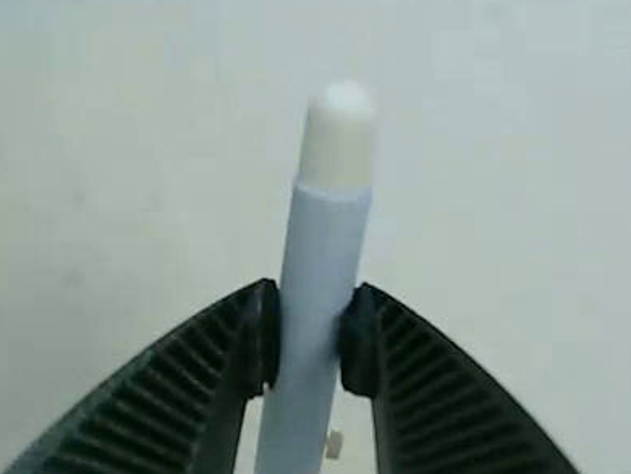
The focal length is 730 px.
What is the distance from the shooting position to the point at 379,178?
0.300 m

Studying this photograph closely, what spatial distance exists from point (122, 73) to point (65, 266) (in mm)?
89

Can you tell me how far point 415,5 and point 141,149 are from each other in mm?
135

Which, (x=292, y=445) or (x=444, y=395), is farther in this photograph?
(x=292, y=445)

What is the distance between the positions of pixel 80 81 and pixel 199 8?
63mm

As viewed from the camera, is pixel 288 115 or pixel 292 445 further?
pixel 288 115

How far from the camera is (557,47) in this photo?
0.296 m

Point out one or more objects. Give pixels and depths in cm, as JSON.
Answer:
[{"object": "light blue pen", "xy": [316, 235], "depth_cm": 12.6}]

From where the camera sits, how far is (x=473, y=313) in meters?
0.285

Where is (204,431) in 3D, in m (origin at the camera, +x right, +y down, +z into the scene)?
(-0.014, 0.025, 0.098)

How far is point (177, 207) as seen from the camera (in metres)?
0.312

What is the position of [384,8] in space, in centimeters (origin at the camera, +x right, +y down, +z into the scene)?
(3.0, -10.0, 31.2)

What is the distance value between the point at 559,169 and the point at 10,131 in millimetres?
239

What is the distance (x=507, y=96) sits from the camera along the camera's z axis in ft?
0.973

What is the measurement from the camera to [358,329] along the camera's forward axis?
0.410 feet

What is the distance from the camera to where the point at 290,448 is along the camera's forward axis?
0.145 metres

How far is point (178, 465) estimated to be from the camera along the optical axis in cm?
9.1

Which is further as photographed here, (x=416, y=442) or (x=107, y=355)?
(x=107, y=355)
